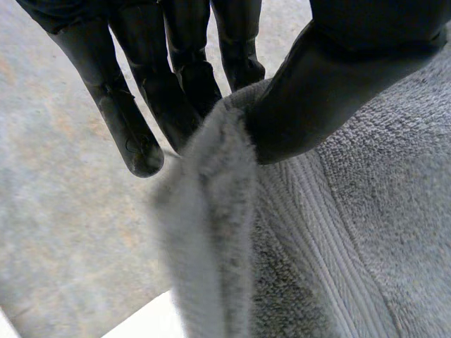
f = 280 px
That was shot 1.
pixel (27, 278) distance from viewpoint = 548 mm
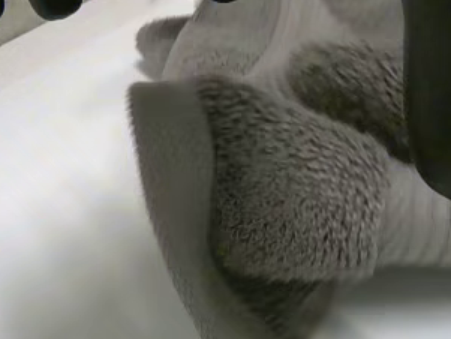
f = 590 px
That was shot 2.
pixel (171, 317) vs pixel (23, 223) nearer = Pixel (171, 317)
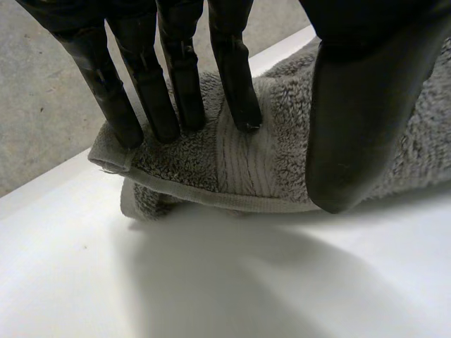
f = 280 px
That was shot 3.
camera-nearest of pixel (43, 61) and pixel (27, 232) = Pixel (27, 232)
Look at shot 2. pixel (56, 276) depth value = 248 mm
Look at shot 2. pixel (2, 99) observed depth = 453 mm
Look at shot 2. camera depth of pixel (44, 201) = 296 mm
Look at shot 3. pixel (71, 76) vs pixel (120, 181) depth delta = 198 mm
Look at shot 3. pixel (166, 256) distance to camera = 171 mm
